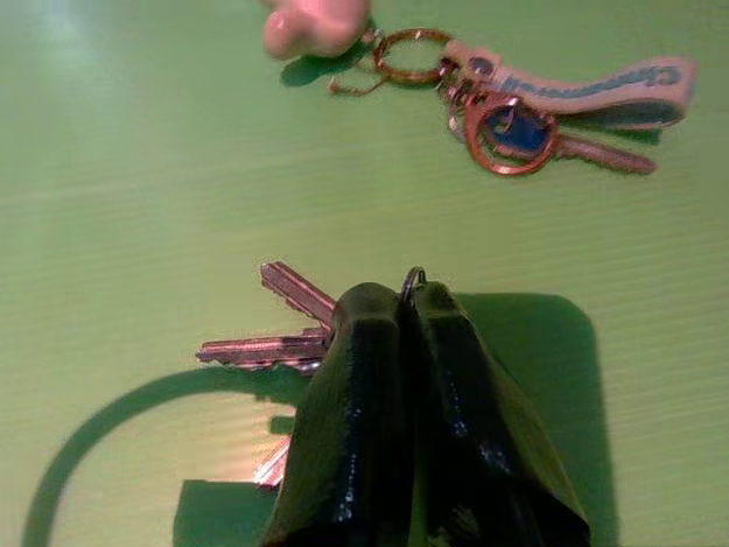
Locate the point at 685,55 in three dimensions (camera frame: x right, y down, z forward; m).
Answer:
(0.098, -0.067, 0.144)

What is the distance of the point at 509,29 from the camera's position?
0.151m

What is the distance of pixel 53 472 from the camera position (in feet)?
0.320

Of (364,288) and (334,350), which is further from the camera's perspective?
(364,288)

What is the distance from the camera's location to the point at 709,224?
120 mm

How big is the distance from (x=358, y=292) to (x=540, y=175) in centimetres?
6.0

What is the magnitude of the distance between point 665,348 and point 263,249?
0.320 feet

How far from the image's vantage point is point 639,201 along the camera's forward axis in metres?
0.123

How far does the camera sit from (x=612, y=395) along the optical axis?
0.104 m

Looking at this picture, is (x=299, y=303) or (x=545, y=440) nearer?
(x=545, y=440)

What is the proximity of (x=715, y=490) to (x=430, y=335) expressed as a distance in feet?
0.222

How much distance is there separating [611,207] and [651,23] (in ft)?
0.246

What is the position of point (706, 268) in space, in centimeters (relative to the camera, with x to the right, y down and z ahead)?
(8.3, -0.1, 11.5)

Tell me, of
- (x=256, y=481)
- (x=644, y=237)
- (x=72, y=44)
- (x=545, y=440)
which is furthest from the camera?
(x=72, y=44)

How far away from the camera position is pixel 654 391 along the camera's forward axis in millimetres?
103

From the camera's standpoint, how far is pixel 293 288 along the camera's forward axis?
11.3 centimetres

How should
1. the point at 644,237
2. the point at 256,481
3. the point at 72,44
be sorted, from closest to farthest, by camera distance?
the point at 256,481
the point at 644,237
the point at 72,44

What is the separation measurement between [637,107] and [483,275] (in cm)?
6.6

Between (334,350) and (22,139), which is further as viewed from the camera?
(22,139)

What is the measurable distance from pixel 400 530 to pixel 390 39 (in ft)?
0.456

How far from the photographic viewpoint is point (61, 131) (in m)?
0.137

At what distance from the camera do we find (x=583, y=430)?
101 mm

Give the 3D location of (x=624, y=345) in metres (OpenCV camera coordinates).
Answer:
(0.059, 0.017, 0.108)
